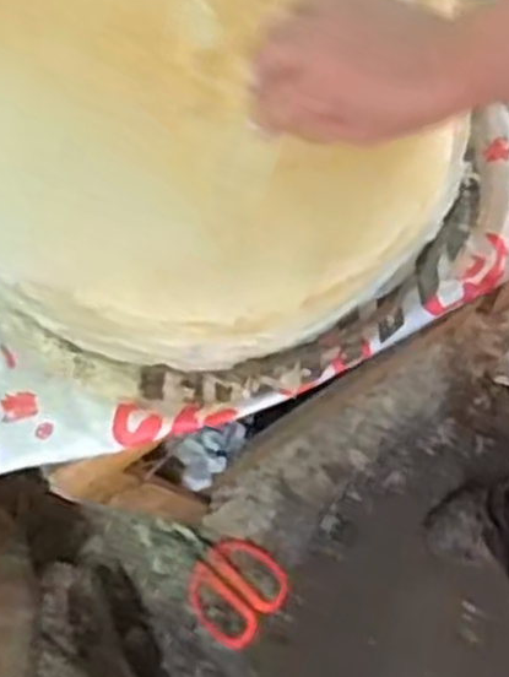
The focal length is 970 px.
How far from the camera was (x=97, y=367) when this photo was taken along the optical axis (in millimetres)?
700

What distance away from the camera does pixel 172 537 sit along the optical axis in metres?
1.15

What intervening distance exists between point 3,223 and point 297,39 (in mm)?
219

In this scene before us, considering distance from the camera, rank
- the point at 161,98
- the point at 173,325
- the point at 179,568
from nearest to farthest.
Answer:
the point at 161,98
the point at 173,325
the point at 179,568

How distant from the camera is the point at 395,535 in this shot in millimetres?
1301

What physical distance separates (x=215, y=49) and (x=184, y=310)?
0.560 ft

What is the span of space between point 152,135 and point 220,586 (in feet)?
2.29

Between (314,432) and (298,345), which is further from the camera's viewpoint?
(314,432)

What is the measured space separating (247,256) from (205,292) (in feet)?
0.12

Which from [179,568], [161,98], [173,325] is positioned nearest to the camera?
[161,98]

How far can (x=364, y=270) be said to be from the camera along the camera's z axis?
0.66 m

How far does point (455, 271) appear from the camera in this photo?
687mm

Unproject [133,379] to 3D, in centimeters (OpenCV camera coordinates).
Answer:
(-8.5, 2.7, 69.7)

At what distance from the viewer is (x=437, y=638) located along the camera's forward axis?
50.43 inches

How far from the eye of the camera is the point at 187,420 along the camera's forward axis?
2.234 ft

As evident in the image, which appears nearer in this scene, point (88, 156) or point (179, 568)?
point (88, 156)

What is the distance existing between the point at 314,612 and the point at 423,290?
71.7cm

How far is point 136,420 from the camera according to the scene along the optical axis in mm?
680

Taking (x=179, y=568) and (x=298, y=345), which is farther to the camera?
(x=179, y=568)

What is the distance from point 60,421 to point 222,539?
1.695 feet

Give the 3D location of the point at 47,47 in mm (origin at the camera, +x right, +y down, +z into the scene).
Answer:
(-129, -181, 592)

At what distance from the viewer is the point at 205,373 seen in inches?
27.15

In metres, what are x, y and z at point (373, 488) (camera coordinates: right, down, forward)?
(0.158, 0.195, 1.308)
